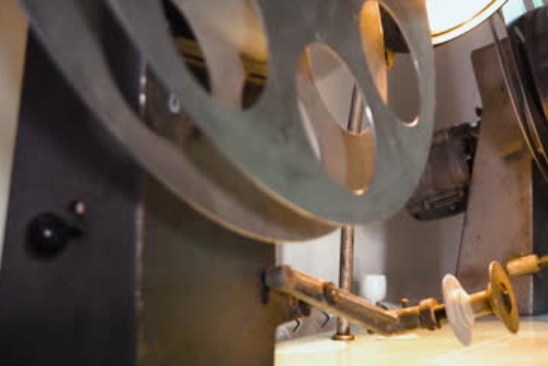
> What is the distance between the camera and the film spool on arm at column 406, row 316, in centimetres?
Approximately 87.3 centimeters.
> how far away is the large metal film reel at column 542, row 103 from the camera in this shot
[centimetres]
132.0 centimeters from the camera.
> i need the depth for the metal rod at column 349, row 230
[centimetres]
109.3 centimeters, roughly.
